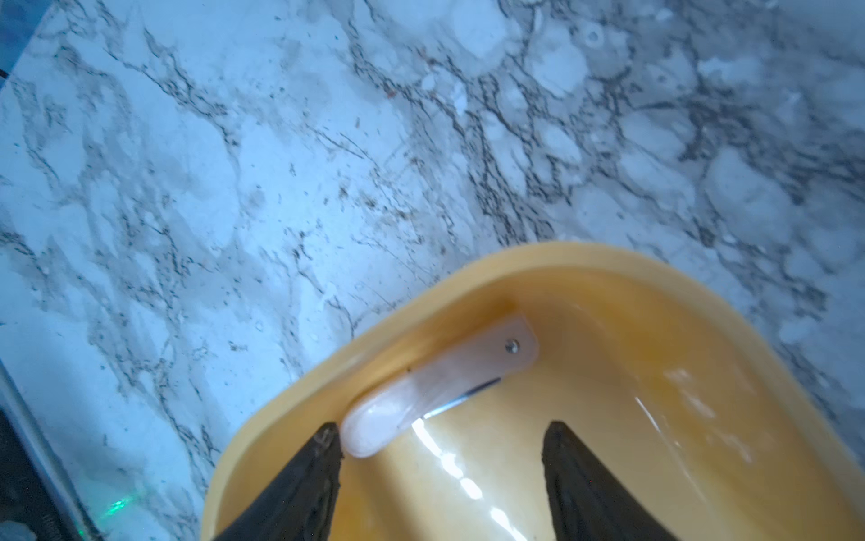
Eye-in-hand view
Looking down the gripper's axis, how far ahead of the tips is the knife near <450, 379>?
0.035 m
